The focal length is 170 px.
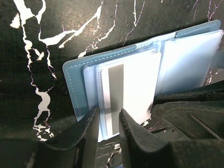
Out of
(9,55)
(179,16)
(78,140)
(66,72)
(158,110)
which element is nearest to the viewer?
(78,140)

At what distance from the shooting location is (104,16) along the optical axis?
0.365 ft

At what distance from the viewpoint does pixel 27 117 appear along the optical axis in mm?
125

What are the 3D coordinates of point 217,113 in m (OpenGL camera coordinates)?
(0.095, -0.026, -0.149)

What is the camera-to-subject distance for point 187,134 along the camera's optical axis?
0.558 feet

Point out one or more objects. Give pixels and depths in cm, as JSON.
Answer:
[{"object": "white card", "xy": [136, 86], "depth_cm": 15.0}]

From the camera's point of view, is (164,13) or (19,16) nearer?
(19,16)

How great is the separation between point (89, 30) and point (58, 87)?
0.047 meters

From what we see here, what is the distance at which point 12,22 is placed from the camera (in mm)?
88

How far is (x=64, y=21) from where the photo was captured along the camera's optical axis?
101mm

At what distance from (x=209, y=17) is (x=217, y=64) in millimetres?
56

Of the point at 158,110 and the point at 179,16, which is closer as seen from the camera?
the point at 179,16

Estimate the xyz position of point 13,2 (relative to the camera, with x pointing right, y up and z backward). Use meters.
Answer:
(-0.049, 0.041, -0.084)

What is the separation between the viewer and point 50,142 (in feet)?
0.233

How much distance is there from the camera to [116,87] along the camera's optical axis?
0.456ft

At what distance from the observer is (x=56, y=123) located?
0.143 meters

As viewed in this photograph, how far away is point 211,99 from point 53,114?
15.3cm

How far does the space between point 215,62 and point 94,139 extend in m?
0.164
